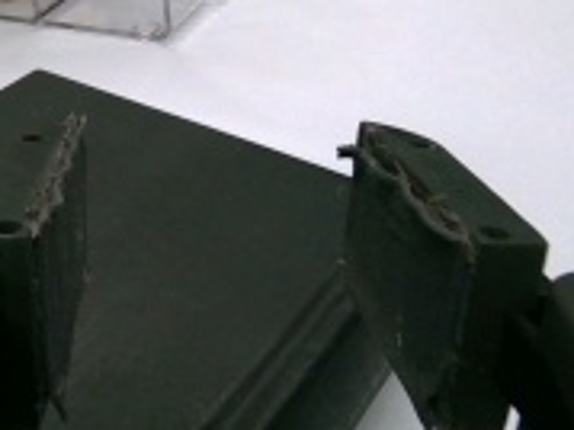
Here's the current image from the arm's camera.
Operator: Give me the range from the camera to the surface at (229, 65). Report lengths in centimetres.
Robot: 31.3
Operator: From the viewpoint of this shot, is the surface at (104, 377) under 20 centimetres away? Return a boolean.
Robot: true
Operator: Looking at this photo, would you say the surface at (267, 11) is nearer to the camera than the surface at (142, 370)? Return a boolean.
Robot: false
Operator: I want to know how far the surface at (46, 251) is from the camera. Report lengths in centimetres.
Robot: 7.7
